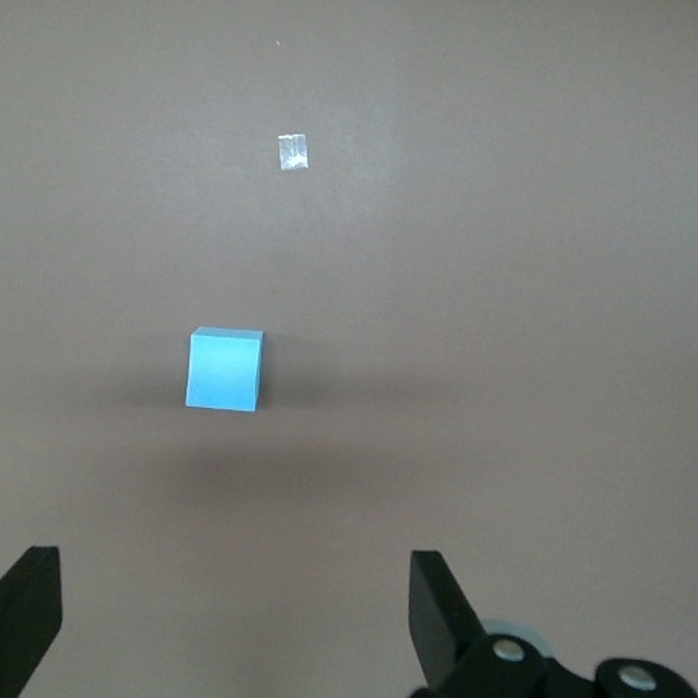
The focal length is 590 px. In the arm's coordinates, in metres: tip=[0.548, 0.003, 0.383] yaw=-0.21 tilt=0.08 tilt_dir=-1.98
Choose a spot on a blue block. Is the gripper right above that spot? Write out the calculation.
Blue block: at (225, 355)
Where the gripper would land: (270, 336)
Gap right in the image ~ -0.036 m
Gap up in the image ~ -0.005 m
Image right, in the arm's axes = (cos(yaw), sin(yaw)) = (cos(-0.21), sin(-0.21)) = (0.978, -0.208)
Image up, in the arm's axes = (-sin(yaw), cos(yaw)) = (0.208, 0.978)
Move = gap right * image right + gap up * image up = -0.036 * (0.978, -0.208) + (-0.005) * (0.208, 0.978) = (-0.036, 0.003) m
New position = tip + move = (0.548, 0.003) + (-0.036, 0.003) = (0.512, 0.006) m
Length of the move = sqrt((-0.036)**2 + 0.003**2) = 0.036 m
Lined up (within 0.02 m)? 0.036 >= 0.02, so no
